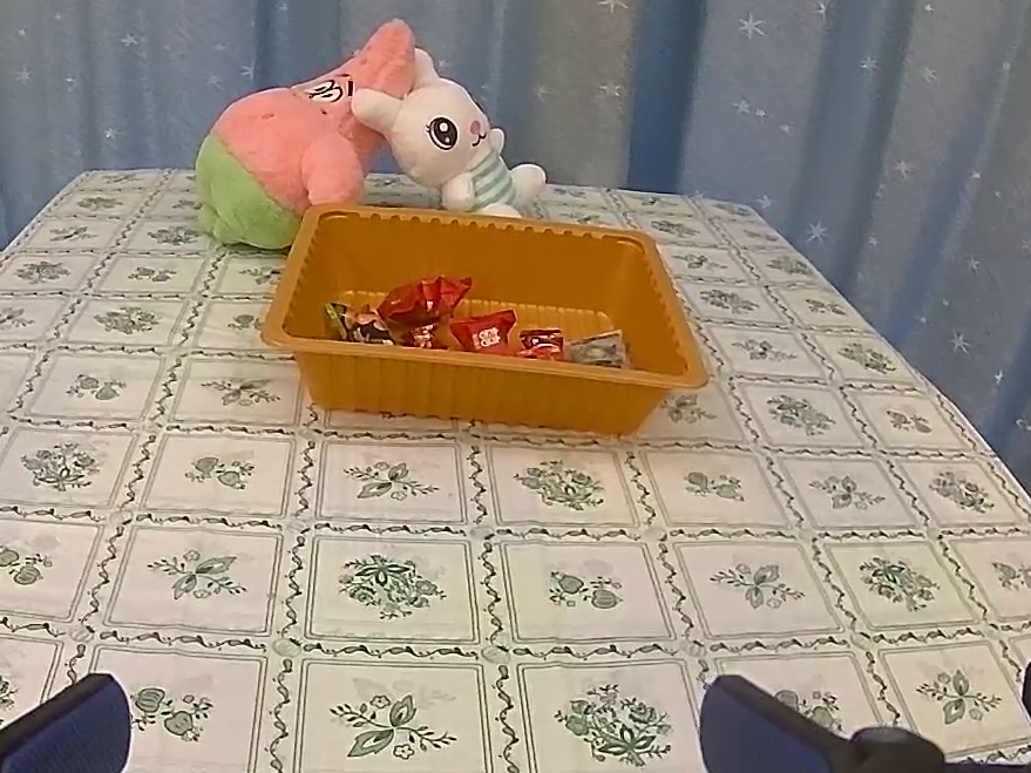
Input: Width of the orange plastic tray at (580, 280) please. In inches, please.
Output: 10.6 in
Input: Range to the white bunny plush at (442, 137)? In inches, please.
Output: 28.3 in
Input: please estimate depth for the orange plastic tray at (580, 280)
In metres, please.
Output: 0.668 m
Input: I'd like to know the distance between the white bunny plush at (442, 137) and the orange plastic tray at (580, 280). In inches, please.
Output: 7.2 in
